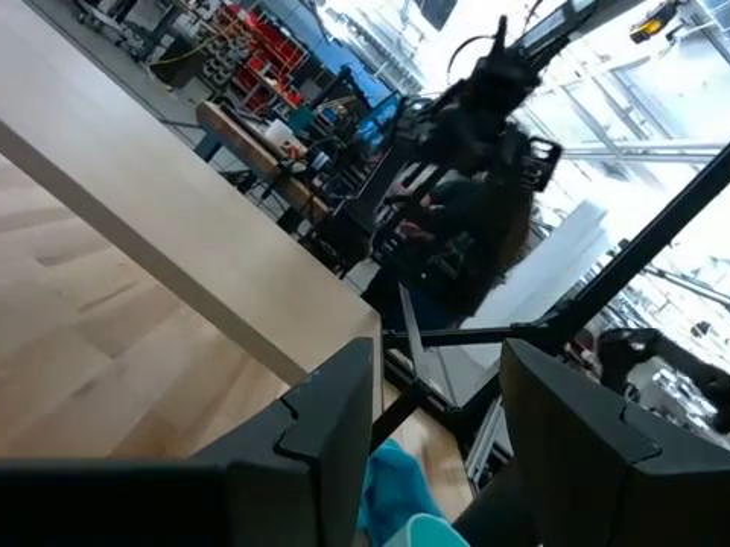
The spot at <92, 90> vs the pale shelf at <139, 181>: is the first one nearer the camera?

Nope.

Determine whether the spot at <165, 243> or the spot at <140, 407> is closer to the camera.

The spot at <165, 243>.

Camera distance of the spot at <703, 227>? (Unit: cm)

378.9 cm.

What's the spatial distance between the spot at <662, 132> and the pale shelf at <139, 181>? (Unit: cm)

425.0 cm.

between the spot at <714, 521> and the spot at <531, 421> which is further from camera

The spot at <531, 421>.

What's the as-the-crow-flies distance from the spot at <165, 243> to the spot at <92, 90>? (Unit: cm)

16.9 cm.

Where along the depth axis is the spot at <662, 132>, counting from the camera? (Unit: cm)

362.0 cm.

